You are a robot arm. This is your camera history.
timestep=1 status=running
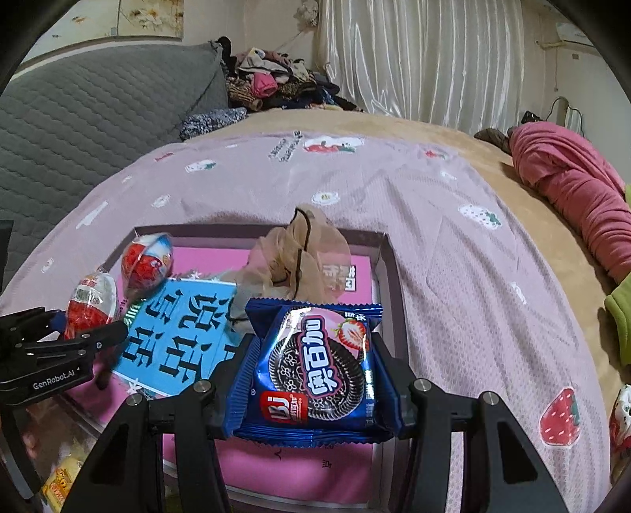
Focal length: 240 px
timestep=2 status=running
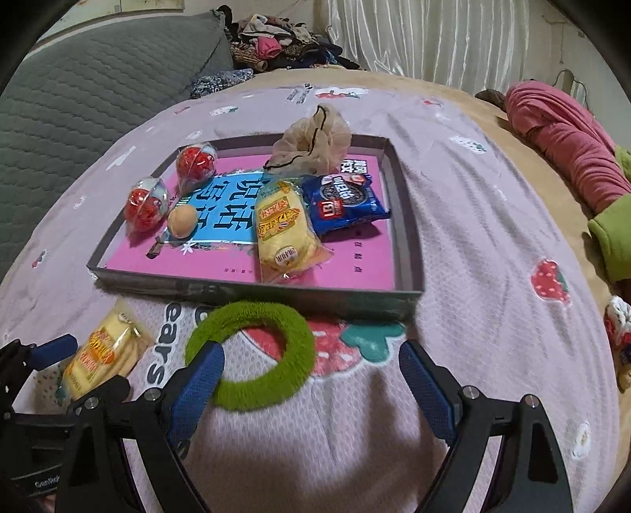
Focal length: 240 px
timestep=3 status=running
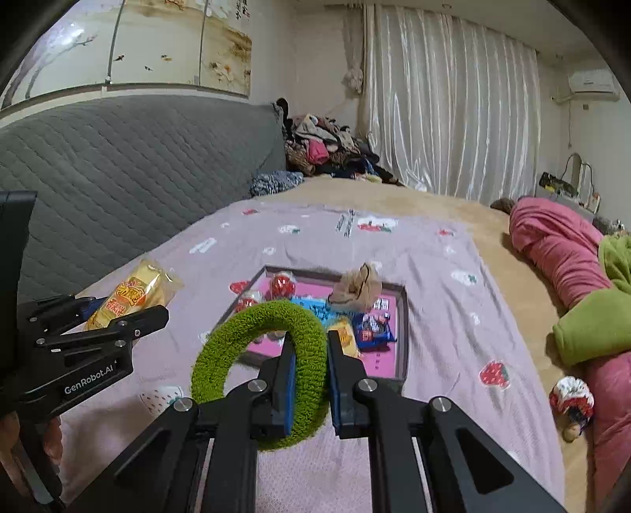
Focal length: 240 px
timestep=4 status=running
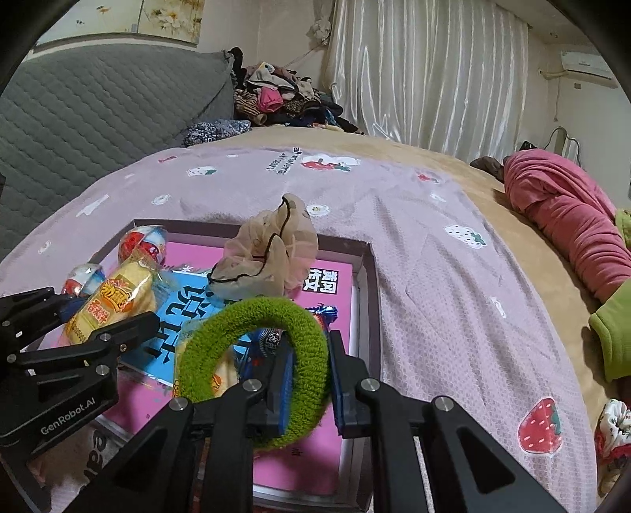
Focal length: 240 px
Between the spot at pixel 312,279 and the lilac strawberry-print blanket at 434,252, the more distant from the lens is the lilac strawberry-print blanket at 434,252.
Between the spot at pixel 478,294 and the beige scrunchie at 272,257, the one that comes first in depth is the beige scrunchie at 272,257.
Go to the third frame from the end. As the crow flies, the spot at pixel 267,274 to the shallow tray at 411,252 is 10 cm.
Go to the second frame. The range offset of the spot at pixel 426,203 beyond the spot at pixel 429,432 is 11 cm.
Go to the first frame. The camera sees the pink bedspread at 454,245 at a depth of 25 cm.
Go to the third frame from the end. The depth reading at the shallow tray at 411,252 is 17 cm.
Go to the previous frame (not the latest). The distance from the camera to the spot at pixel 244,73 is 128 cm.
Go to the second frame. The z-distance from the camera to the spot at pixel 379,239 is 20 cm.
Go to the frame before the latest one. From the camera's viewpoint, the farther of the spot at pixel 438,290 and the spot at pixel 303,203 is the spot at pixel 303,203.
